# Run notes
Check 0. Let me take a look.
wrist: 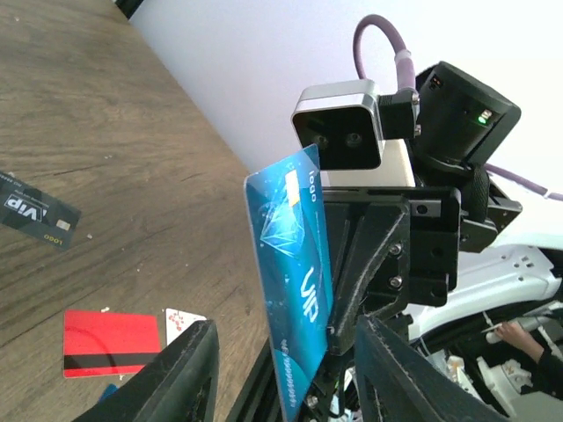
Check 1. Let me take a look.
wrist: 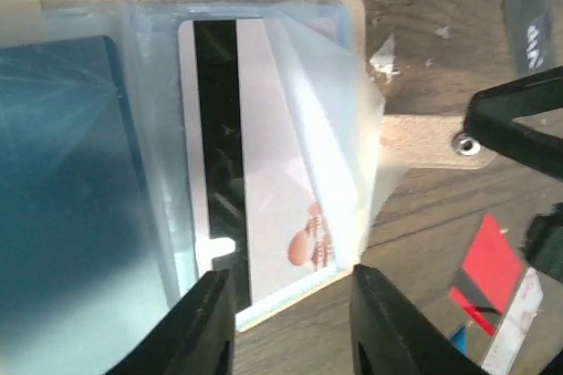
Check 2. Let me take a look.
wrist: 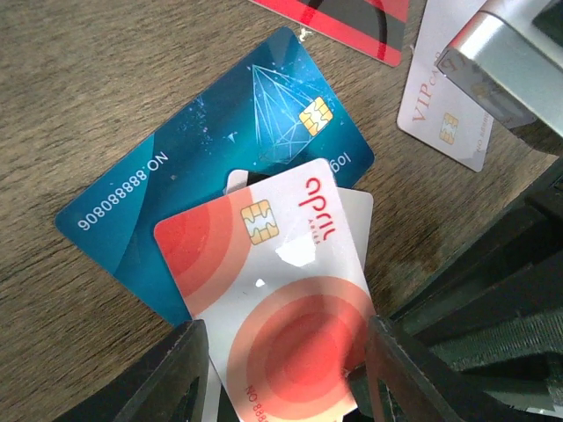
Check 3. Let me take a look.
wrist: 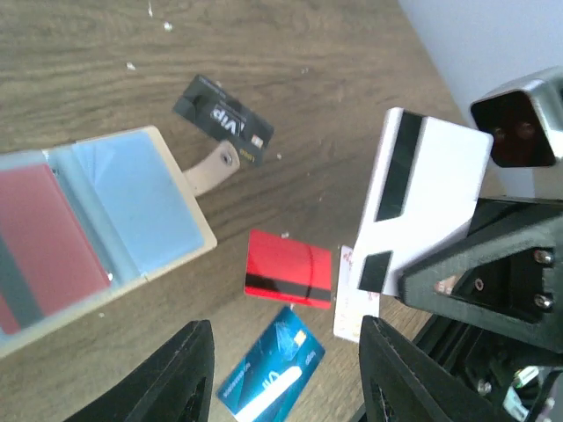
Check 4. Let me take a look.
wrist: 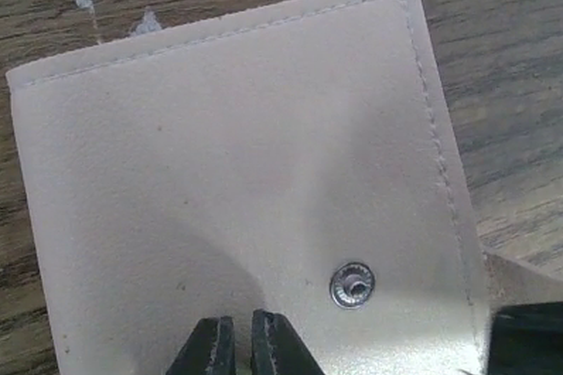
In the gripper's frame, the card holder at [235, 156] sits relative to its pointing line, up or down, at 31 millimetres up.
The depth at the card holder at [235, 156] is 92 millimetres.
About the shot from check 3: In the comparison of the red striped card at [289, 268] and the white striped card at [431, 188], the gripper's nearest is the white striped card.
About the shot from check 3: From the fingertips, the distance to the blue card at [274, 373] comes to 180 millimetres.
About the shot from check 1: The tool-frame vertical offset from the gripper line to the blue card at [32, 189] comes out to 24 millimetres up.
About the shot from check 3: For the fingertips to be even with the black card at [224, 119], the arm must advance 243 millimetres.
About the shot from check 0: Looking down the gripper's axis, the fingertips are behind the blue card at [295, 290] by 22 millimetres.
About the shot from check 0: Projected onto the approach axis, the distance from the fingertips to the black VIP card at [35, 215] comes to 206 millimetres.
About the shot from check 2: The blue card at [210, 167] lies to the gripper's left.
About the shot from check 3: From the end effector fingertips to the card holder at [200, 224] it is 180 millimetres.
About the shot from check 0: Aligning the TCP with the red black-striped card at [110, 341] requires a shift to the left.
